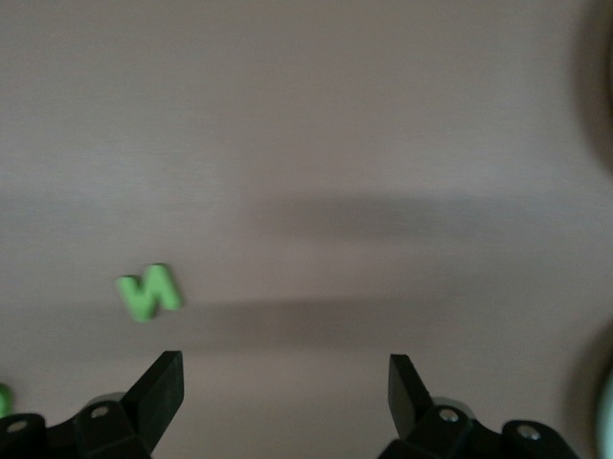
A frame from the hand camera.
### For alignment with the green letter located at (151, 291), what lateral step should the arm take?
A. right by 9.3 cm B. left by 9.3 cm
B. left by 9.3 cm

### What up/down adjustment of the end effector, in its own frame, centers it on the green letter located at (151, 291)? Use cm.
up by 1.8 cm

### Tell me whether the jaws would still fall short of the green letter located at (151, 291) once pushed 4.2 cm along their axis.
A. No B. Yes
B. Yes

